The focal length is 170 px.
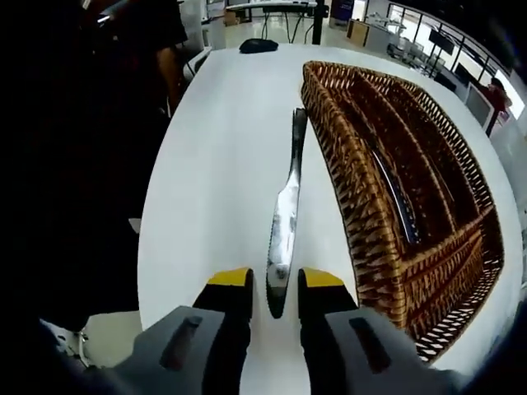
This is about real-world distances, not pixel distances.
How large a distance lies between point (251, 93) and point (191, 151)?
131mm

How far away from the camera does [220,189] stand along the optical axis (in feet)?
0.516

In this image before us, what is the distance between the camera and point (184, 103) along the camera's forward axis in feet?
0.767

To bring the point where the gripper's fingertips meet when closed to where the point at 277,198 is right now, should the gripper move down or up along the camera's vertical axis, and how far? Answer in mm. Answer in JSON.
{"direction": "up", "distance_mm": 50}

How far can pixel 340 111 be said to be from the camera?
0.426ft

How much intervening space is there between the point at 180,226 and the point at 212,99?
19.6 centimetres

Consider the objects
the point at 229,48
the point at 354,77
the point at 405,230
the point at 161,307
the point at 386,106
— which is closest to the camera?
the point at 161,307

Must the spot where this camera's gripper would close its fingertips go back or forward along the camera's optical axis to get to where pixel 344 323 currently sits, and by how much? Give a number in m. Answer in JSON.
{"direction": "back", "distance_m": 0.075}

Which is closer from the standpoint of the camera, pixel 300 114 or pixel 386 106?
pixel 386 106

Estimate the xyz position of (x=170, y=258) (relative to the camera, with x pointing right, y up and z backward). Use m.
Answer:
(-0.090, -0.059, -0.127)

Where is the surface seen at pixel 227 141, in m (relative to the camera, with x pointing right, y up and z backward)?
(-0.051, 0.058, -0.186)

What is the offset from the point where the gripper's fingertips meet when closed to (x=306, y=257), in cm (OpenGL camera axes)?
(1.5, 0.4, 0.0)

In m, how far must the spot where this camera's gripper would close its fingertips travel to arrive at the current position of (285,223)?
0.032

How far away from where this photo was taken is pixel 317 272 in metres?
0.101

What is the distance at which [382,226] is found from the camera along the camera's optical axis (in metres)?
0.087

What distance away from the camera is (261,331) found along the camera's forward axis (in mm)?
100

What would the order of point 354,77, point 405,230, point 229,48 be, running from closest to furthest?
point 405,230, point 354,77, point 229,48

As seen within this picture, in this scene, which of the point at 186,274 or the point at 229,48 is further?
the point at 229,48

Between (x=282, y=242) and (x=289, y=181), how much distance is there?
0.057m

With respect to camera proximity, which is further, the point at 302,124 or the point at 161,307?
the point at 302,124

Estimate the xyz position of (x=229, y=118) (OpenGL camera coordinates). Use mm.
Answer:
(-54, 94, -204)

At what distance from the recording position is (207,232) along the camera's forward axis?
0.139 metres

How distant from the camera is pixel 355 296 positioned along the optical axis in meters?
0.110

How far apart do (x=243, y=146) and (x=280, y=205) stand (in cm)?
7.9

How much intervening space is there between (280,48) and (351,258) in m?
0.509

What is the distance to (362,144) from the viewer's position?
17.4cm

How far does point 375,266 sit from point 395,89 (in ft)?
0.936
